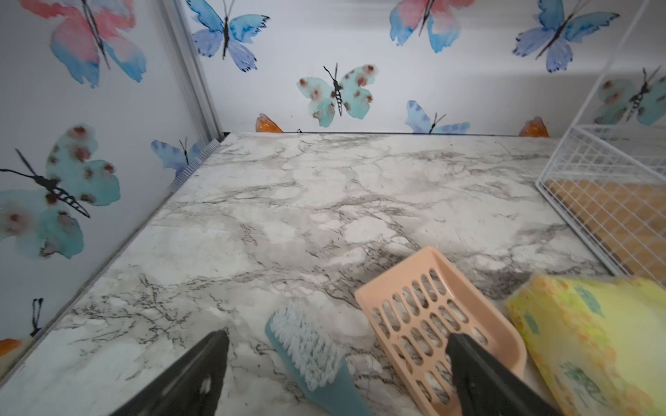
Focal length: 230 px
By how much, and which way, is the peach scoop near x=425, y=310 off to the side of the gripper?
(1) right by 2.9 inches (2) left by 2.9 inches

(1) right by 2.9 inches

Exercise: find the lateral displacement from the fingertips to the blue brush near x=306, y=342.
(1) right by 0.9 inches (2) left by 0.9 inches

(2) left by 0.9 inches

